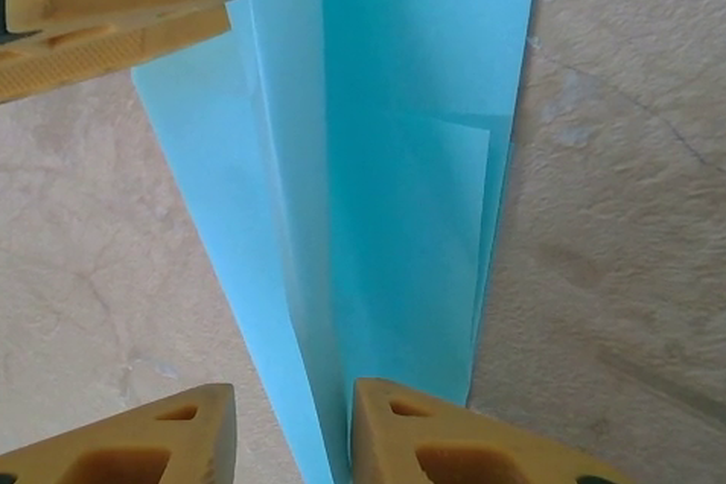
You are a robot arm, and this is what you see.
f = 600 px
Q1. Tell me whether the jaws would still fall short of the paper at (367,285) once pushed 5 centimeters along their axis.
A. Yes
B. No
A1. B

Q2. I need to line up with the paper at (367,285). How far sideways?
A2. 0.013 meters to the right

